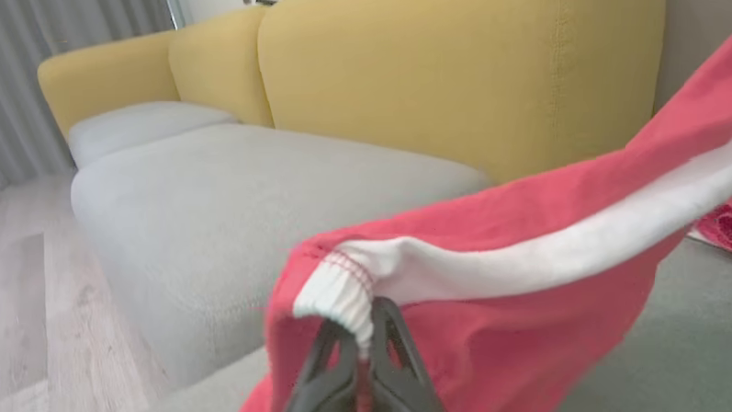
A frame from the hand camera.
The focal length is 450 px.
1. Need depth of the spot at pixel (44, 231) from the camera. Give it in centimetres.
Roughly 188 cm from the viewpoint.
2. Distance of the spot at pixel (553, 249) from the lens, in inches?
About 5 in from the camera.
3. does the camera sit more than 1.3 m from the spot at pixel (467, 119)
No
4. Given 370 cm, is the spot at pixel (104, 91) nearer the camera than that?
Yes
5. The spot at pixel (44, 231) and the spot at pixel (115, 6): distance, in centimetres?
Close to 181 cm.
